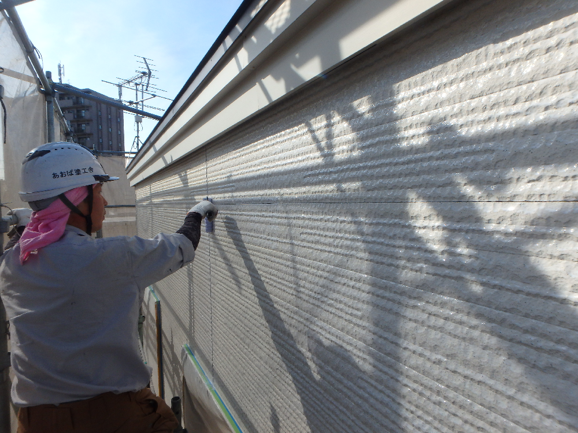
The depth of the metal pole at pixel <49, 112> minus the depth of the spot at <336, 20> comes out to 2.6 m.
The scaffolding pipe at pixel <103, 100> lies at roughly 5.1 m from the camera.
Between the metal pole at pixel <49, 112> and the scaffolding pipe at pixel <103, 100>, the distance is 1.1 m.
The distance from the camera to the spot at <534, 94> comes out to 1.0 m.
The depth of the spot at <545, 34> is 1.0 m.
